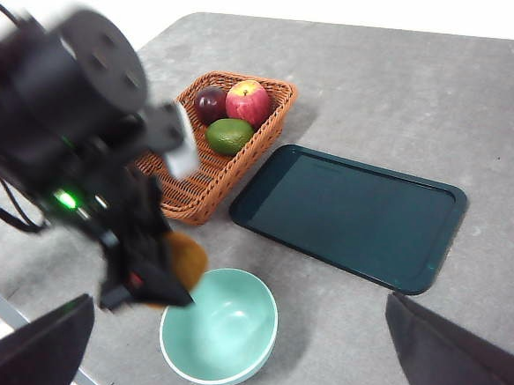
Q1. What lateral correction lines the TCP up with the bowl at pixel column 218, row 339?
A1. Left by 2.4 cm

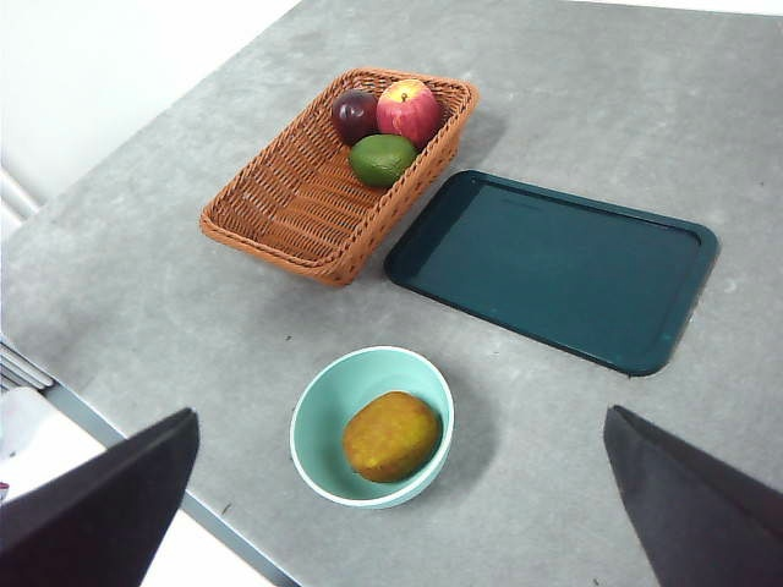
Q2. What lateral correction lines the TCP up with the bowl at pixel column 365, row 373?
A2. Left by 3.0 cm

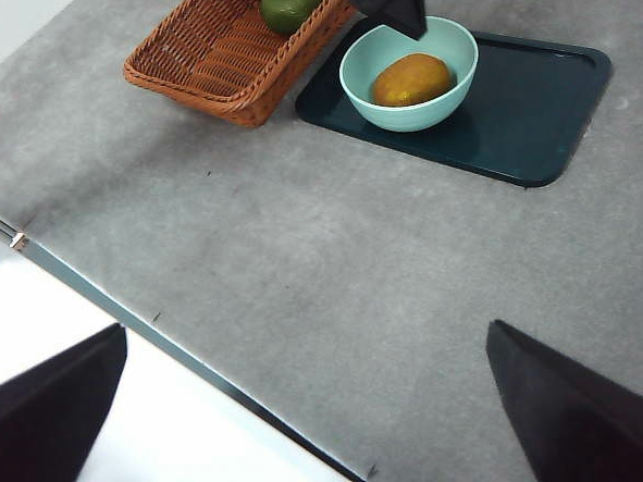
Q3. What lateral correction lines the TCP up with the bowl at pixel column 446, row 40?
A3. Right by 12.8 cm

